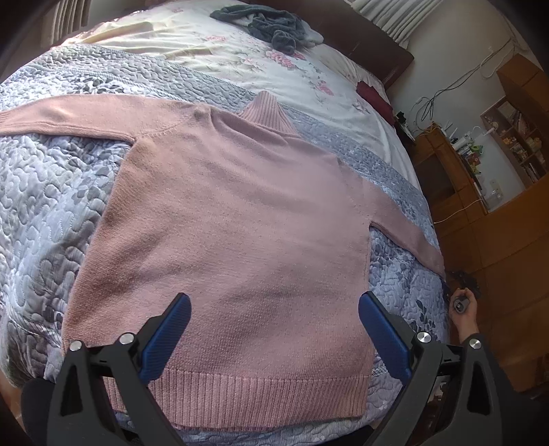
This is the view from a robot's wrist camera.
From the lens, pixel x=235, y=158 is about 35 cm away.
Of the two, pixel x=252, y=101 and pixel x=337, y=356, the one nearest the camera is pixel x=337, y=356.
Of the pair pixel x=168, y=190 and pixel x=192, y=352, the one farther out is pixel x=168, y=190.
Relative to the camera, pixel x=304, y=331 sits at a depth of 26 cm.
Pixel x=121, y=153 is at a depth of 24 cm.
